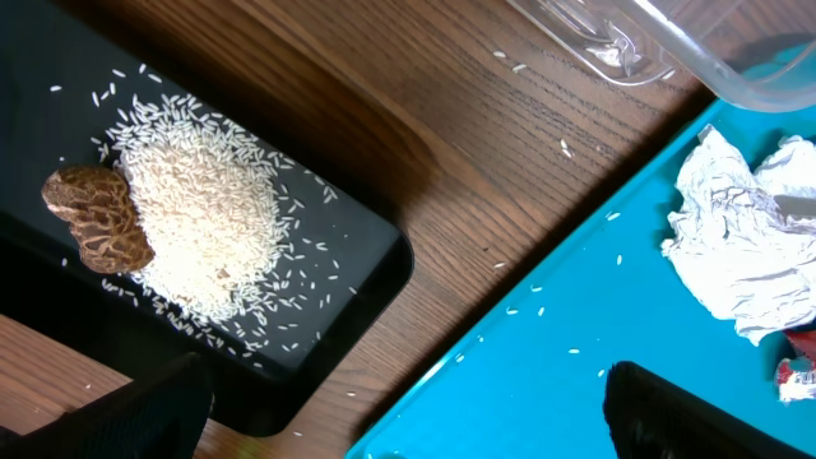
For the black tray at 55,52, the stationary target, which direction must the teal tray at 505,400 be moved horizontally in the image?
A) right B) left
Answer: B)
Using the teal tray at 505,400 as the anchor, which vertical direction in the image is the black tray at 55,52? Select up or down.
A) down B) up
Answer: B)
